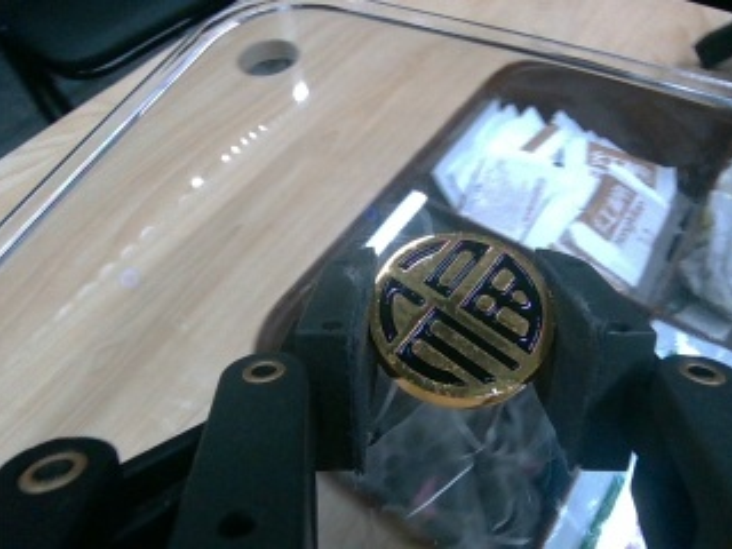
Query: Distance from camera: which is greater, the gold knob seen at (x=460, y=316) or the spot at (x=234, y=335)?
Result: The farther one is the spot at (x=234, y=335).
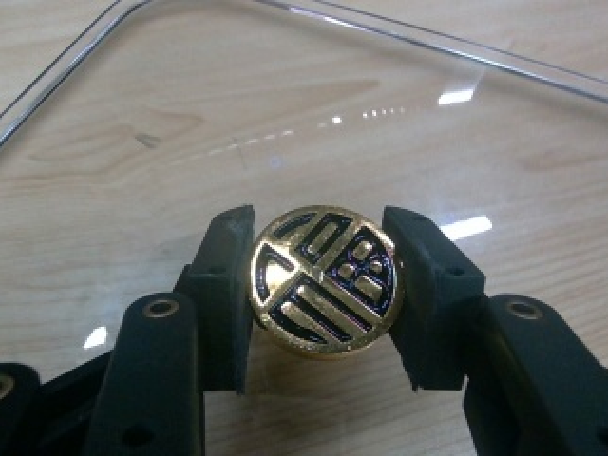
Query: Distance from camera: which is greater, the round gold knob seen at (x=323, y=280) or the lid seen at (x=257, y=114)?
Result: The farther one is the lid.
